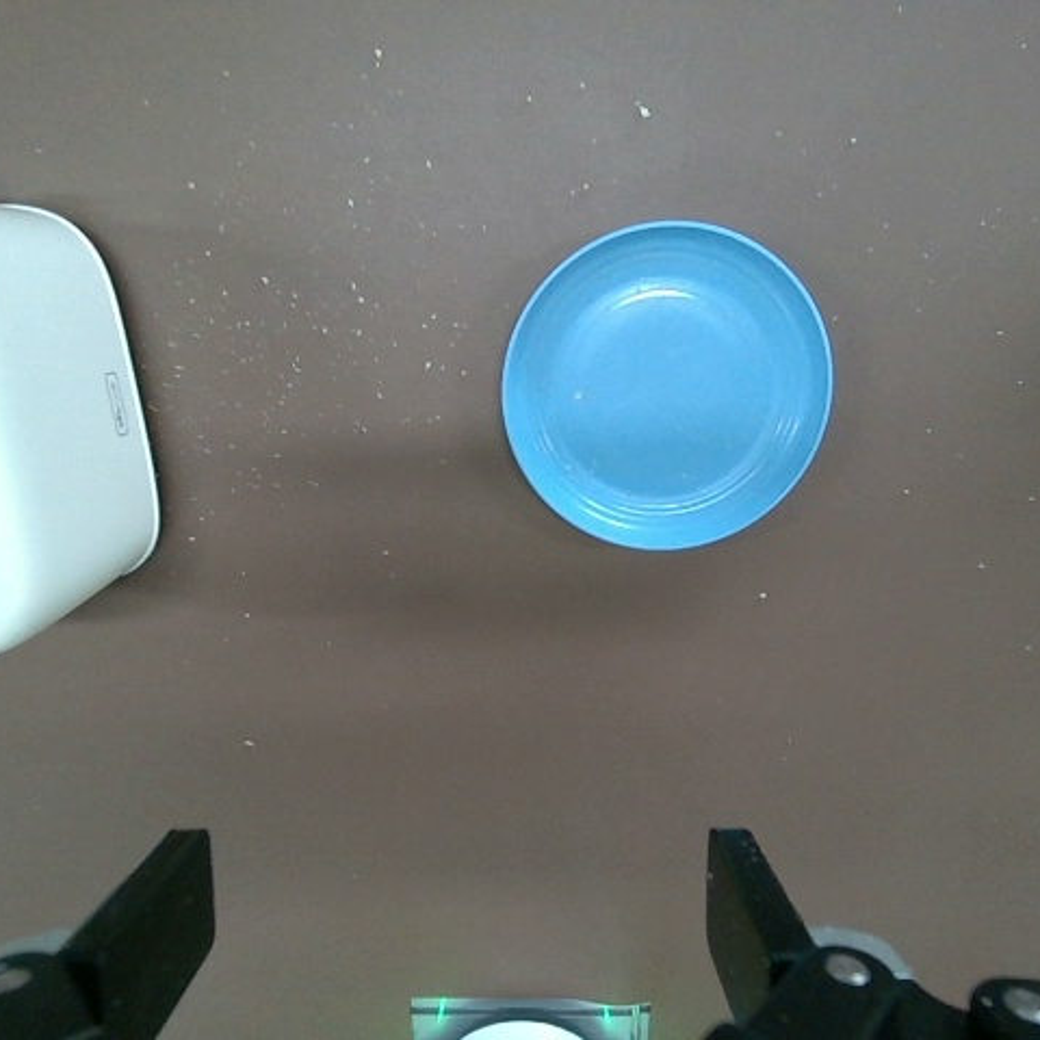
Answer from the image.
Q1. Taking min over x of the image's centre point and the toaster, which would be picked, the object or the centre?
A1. The object

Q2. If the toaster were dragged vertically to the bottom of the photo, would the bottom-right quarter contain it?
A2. No

